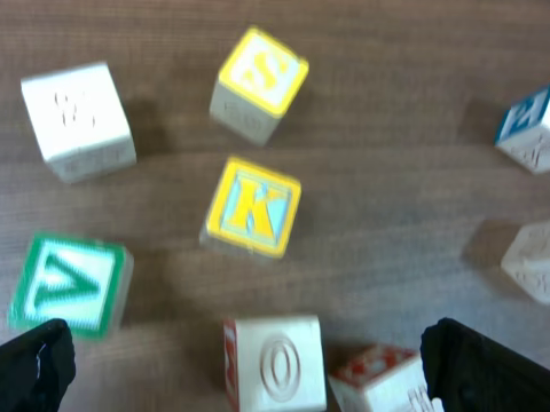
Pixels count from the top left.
[request] How broad is the wooden cube at pixel (262,73)?
[reply] approximately 3.0 cm
[request] Please tell me the depth of the blue-marked cube at pixel (548,131) as seen from the camera.
[reply] approximately 18.3 cm
[request] Tell me how far into the scene the wooden cube at pixel (262,73) sits, measured from the camera.
[reply] approximately 15.3 cm
